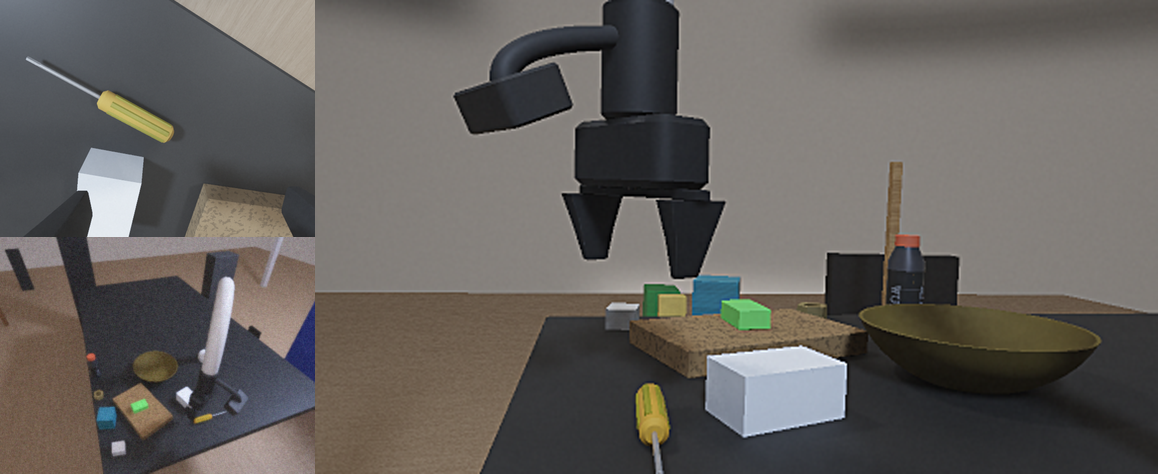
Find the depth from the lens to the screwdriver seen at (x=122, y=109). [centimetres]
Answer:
16.7 cm
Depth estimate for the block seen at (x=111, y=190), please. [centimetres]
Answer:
17.7 cm
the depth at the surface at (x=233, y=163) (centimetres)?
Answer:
21.0 cm
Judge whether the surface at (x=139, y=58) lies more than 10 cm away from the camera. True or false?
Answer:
true
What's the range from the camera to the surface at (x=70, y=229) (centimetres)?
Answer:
8.3 cm
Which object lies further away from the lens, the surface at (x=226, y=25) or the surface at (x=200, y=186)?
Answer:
the surface at (x=226, y=25)
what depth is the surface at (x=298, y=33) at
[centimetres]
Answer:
79.1 cm
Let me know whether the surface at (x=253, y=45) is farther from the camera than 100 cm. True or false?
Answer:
false
